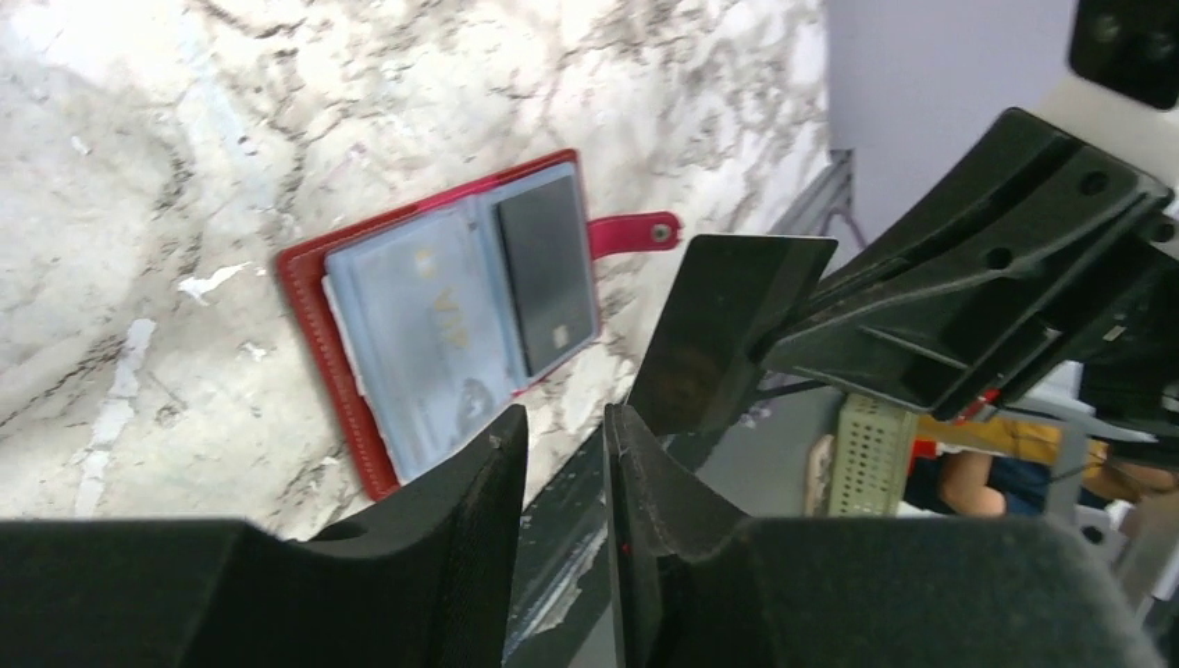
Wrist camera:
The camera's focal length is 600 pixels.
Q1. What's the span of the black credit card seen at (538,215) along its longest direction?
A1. ~0.084 m

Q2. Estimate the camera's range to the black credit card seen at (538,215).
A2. ~0.274 m

